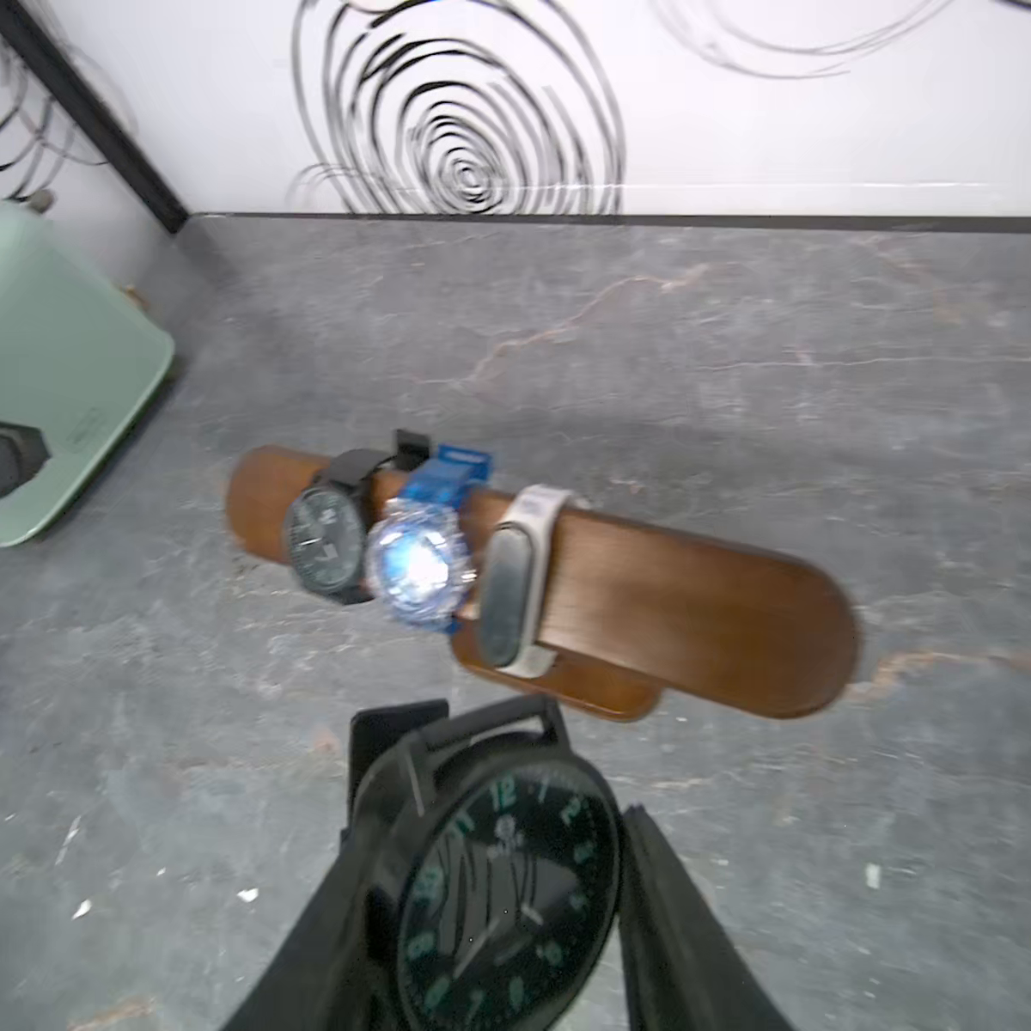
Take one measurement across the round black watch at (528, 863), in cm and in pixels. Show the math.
True size ~ 3.8 cm
Edges: (369, 895), (620, 845)
Apparent size = sqrt((620 - 369)**2 + (895 - 845)**2) = 256 px
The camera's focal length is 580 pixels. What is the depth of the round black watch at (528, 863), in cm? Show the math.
Distance = focal length * true size / apparent size = 580 * 3.8 / 256 = 8.6 cm
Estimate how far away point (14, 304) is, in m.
0.432
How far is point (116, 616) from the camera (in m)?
0.447
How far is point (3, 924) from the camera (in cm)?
36.1
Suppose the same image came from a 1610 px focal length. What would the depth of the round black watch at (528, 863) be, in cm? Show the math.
Distance = focal length * true size / apparent size = 1610 * 3.8 / 256 = 23.9 cm
